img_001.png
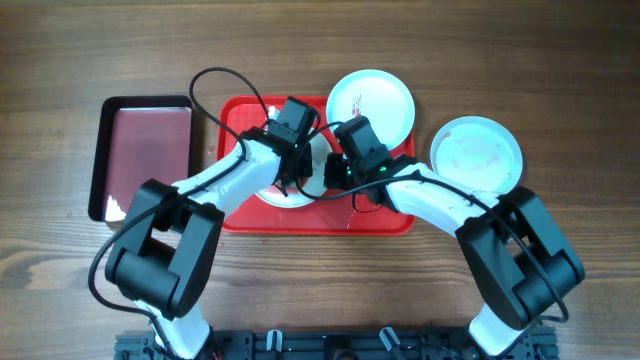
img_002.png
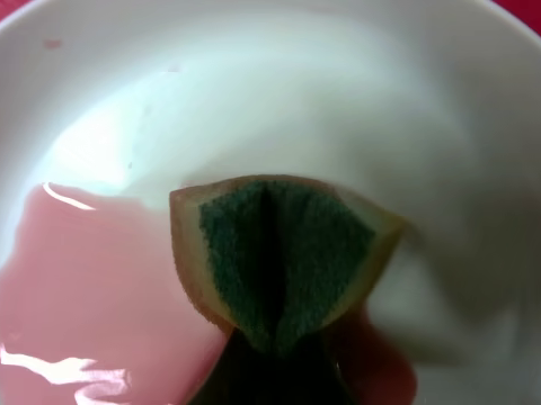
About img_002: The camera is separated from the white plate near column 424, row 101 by 8.6 centimetres.
